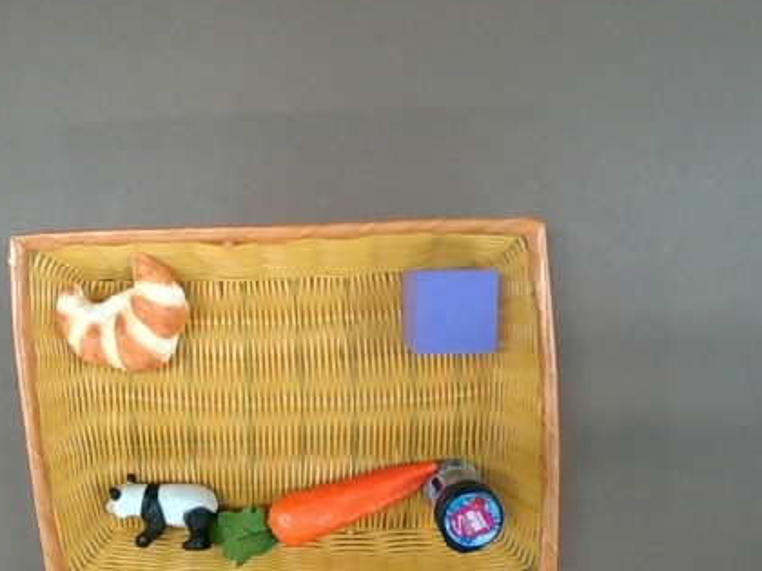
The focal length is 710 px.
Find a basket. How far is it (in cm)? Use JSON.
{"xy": [291, 388], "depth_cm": 58.3}
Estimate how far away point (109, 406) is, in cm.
58.5
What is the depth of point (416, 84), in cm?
56.1
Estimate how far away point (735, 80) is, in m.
0.558
